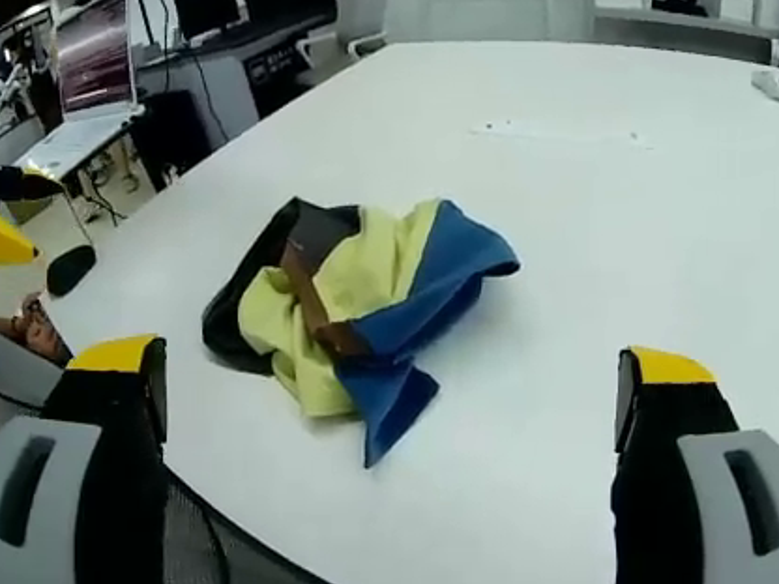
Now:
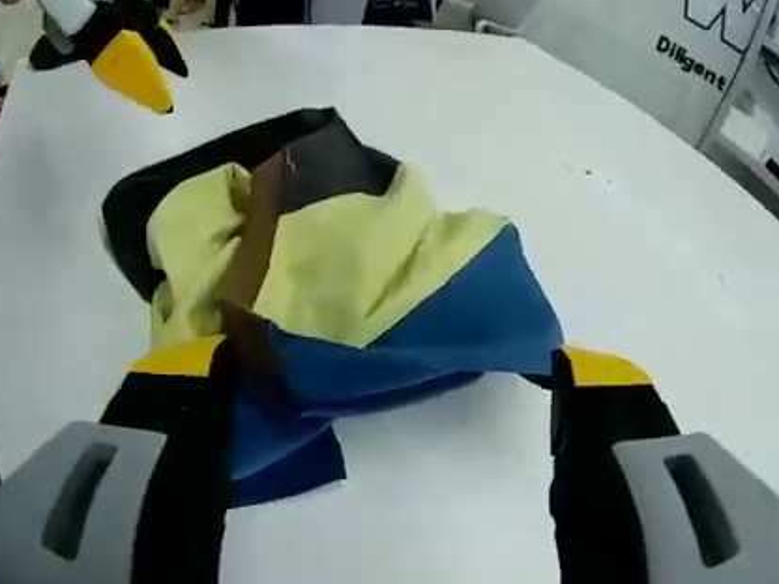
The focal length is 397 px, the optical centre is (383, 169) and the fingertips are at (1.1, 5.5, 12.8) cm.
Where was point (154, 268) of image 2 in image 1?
[261, 354]
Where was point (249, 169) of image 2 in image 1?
[276, 265]
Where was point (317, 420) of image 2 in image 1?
[404, 362]
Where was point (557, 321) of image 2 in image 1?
[498, 234]
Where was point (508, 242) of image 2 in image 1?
[448, 212]
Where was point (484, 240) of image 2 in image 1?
[430, 219]
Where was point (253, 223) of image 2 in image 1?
[301, 291]
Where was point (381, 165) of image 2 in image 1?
[347, 214]
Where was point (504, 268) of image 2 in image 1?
[454, 227]
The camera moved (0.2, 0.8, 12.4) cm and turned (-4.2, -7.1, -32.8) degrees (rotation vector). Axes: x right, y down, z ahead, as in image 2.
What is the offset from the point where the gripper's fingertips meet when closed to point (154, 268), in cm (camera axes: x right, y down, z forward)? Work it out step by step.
Match in image 1: (261, 354)
Lens distortion: large, but it has little effect on this depth
Without the rotation = (261, 354) rotated by (4.2, 7.1, 32.8) degrees = (246, 239)
Shift in x = 246 - 154 = 92 px
Pixels from centre = 246 - 383 = -137 px
Depth = (focal length * move right - pixels from centre * move ahead) / shift = (397 * 0.2 - (-137) * 12.4) / 92 = (79.4 - (-1698.8)) / 92 = 1778.2 / 92 = 19.3 cm
Right of the camera: about -13.0 cm
Down from the camera: about 5.6 cm
From the fingertips = (right, down, depth) - fingertips = (-13.0, 5.6, 19.3) - (1.1, 5.5, 12.8) = (-14.1, 0.1, 6.5) cm
Would the fingertips close on that exact spot? no
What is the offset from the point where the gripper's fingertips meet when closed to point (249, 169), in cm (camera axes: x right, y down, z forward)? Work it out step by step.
Match in image 1: (276, 265)
Lens distortion: too large to triangulate
Depth by eye: about 25.3 cm
Right of the camera: about -8.9 cm
Down from the camera: about 0.0 cm
From the fingertips = (right, down, depth) - fingertips = (-8.9, 0.0, 25.3) - (1.1, 5.5, 12.8) = (-10.0, -5.5, 12.5) cm
Would the fingertips close on that exact spot? no
